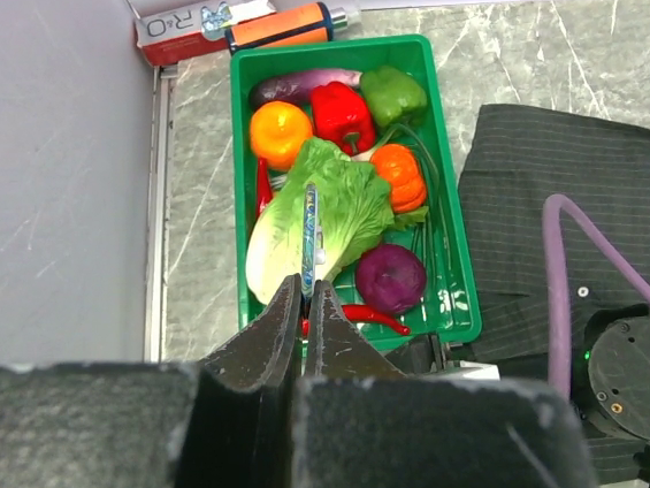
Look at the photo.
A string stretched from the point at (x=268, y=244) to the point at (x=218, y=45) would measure 0.328 metres.
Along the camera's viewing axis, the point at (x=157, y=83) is 0.625 metres out.
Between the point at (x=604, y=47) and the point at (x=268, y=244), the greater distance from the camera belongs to the point at (x=604, y=47).
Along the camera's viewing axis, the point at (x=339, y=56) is 0.556 metres out.
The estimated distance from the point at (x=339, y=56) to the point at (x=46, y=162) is 0.351 metres.
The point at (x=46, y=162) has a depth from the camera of 0.384 metres.
